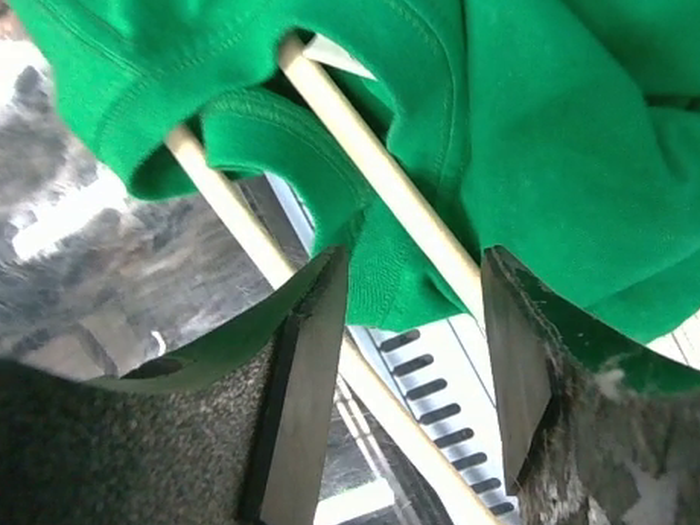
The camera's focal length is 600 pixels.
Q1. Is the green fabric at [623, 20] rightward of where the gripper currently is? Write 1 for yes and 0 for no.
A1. 1

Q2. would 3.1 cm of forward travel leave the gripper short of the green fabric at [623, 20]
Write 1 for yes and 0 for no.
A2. 1

